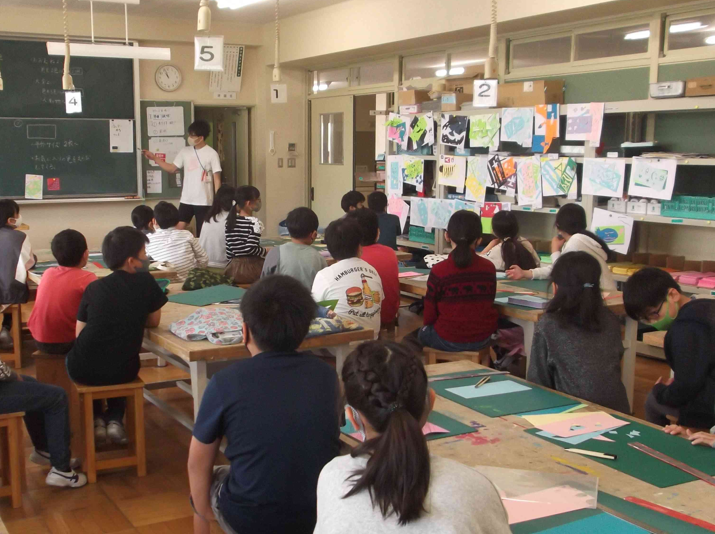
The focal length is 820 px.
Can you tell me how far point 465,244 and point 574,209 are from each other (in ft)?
2.85

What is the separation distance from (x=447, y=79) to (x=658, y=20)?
5.80 ft

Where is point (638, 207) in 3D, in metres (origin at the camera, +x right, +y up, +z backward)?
(1.77, 0.37, -5.35)

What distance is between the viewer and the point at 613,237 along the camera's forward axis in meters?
5.51

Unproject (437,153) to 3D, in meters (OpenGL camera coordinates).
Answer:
(0.66, 0.94, -6.96)

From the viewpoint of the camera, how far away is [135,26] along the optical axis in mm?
8430

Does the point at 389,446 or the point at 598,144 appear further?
the point at 598,144

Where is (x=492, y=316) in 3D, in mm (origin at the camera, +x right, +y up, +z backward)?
(686, -256, -4234)

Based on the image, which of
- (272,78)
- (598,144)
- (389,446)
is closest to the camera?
(389,446)

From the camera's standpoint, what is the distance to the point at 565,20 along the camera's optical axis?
20.0 feet

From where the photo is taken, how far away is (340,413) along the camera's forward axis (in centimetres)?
215

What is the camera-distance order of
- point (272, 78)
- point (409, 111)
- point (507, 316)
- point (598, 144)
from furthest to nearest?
point (272, 78) → point (409, 111) → point (598, 144) → point (507, 316)

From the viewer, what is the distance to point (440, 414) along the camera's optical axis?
2.34 meters

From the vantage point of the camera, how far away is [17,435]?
10.5 ft

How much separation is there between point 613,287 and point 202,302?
2.28 metres

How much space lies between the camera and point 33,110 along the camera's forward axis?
797cm

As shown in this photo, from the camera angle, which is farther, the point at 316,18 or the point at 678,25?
the point at 316,18

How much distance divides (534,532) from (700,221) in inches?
150

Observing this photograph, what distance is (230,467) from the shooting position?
2.14m

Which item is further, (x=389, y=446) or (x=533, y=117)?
(x=533, y=117)

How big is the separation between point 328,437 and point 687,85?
150 inches

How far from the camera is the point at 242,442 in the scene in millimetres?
2016

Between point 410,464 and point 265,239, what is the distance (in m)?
7.22
